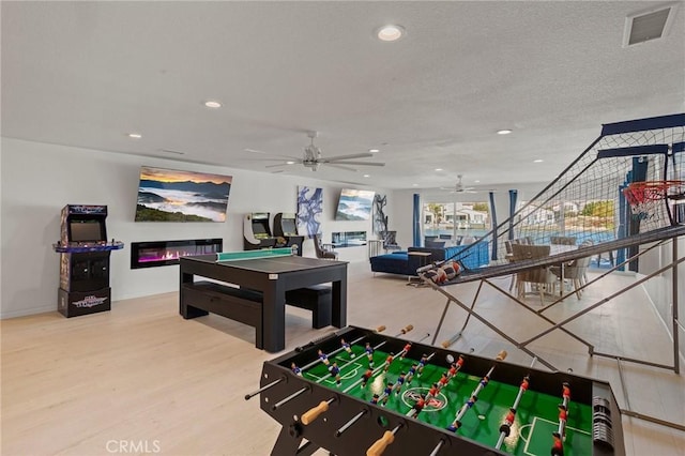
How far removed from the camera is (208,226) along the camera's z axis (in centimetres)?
704

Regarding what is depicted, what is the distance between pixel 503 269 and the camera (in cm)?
317

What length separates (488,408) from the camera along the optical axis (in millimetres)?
1309

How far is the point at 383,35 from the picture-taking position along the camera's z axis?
2.02m

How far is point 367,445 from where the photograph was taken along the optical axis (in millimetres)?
1140

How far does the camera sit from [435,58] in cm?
231

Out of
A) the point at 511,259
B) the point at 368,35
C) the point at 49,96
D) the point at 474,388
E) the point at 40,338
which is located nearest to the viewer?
the point at 474,388

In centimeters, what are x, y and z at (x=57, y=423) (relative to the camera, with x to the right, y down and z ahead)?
(-193, 132, 230)

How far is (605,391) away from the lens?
4.15ft

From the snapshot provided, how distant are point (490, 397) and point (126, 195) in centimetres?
632

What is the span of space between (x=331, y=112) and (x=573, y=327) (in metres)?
4.13

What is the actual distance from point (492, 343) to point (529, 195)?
8358mm

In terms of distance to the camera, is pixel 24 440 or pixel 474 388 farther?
pixel 24 440

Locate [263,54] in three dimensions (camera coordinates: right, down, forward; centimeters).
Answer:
(-52, -115, 226)

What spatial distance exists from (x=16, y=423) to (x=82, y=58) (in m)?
2.51

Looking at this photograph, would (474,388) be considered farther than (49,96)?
No

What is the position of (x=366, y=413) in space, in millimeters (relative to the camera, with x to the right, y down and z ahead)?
(81, 624, 1145)

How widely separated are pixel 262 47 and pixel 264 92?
0.80 m

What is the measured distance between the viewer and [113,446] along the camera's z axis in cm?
206

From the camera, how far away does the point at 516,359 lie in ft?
11.1

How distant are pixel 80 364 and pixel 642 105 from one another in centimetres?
586

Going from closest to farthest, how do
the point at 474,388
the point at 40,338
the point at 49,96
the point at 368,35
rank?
the point at 474,388, the point at 368,35, the point at 49,96, the point at 40,338

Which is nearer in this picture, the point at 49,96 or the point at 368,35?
the point at 368,35
